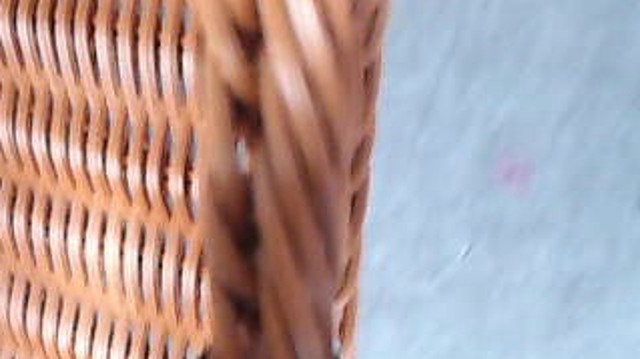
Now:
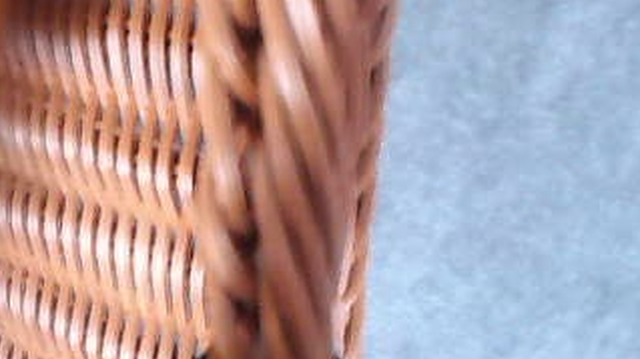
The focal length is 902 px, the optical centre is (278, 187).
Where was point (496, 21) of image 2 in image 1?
hidden
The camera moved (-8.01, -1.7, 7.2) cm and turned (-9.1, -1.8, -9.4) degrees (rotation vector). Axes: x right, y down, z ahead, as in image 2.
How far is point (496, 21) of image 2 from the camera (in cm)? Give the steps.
Same point in image 1: hidden, so can't triangulate
Depth by eye ≈ 23.1 cm
